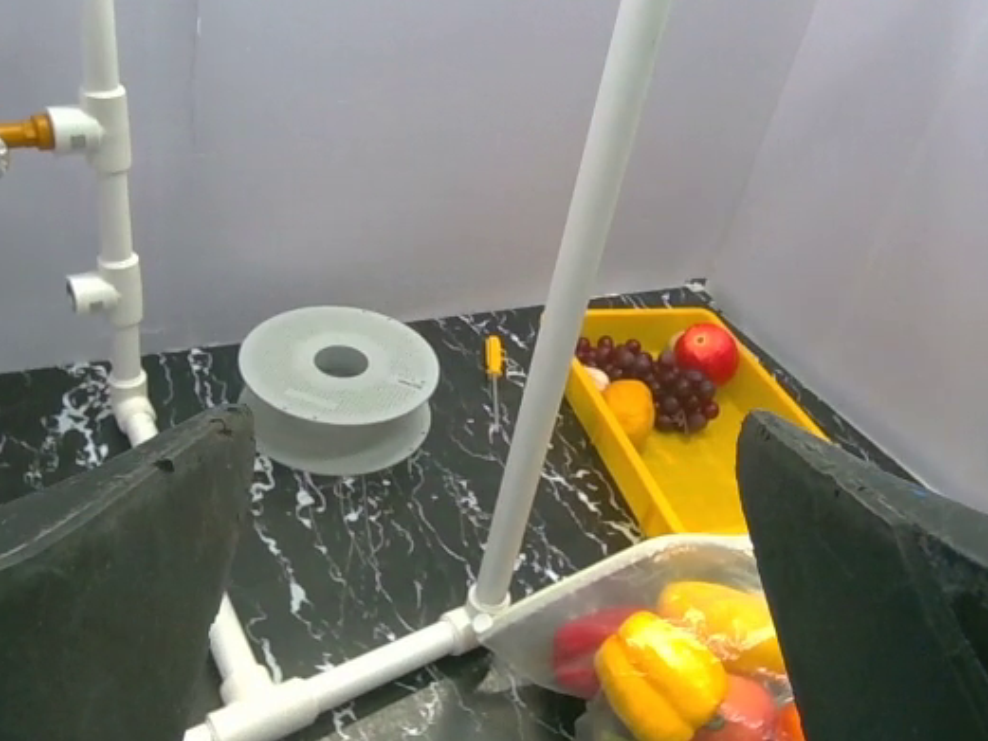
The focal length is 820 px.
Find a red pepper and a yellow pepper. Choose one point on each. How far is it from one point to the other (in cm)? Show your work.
Red pepper: at (583, 633), depth ≈ 60.8 cm
Yellow pepper: at (662, 675), depth ≈ 53.3 cm
Gap in the image plane ≈ 4.5 cm
Depth gap = 60.8 − 53.3 = 7.5 cm
Distance = √(gap in the image plane² + depth gap²) = √(4.5² + 7.5²) = 8.7 cm
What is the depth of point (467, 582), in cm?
71.2
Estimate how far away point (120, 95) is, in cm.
63.5
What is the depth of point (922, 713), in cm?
8.5
